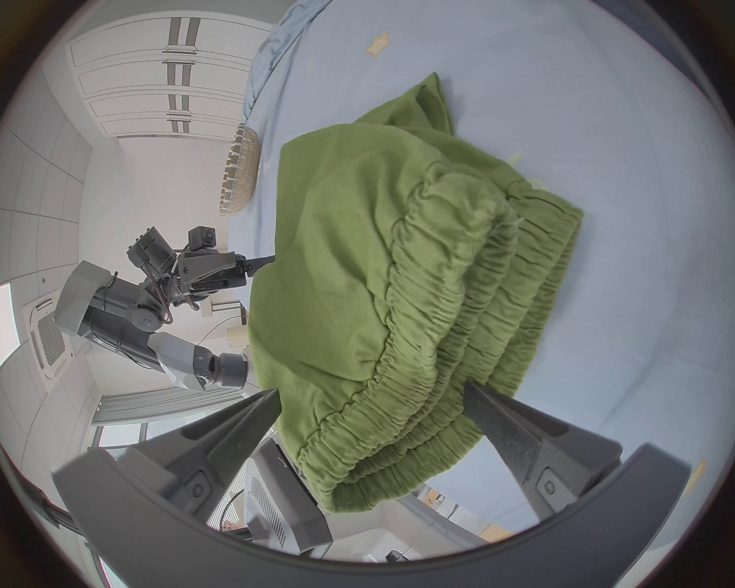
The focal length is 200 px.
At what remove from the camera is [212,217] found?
8.554 ft

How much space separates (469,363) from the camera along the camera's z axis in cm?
8.2

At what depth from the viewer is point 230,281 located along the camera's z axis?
24.3 cm

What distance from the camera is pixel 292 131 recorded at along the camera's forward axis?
266 mm

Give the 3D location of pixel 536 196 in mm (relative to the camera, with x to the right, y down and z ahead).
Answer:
(75, -44, 65)

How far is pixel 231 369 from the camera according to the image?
0.38 metres

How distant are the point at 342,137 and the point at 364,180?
0.203 ft

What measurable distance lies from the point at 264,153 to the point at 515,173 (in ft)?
1.60

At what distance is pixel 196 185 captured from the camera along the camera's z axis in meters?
2.23

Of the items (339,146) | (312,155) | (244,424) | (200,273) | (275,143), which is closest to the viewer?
(244,424)

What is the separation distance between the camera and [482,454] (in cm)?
9.5

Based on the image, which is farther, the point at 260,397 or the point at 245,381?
the point at 245,381

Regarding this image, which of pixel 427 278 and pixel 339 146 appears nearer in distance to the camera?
pixel 427 278

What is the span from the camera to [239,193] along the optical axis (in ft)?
1.31

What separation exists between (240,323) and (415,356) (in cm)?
399.2

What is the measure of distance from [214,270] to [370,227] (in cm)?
19.1

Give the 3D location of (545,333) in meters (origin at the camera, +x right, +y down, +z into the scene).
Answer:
(0.085, 0.018, 0.074)

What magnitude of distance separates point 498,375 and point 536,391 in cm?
2.5

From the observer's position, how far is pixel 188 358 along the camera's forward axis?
32.6cm

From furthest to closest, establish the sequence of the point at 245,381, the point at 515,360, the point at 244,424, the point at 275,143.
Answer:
the point at 245,381
the point at 275,143
the point at 515,360
the point at 244,424

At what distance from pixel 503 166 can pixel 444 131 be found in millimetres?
46

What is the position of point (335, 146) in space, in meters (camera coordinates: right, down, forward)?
(-0.021, -0.099, 0.112)

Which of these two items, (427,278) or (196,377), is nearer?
(427,278)
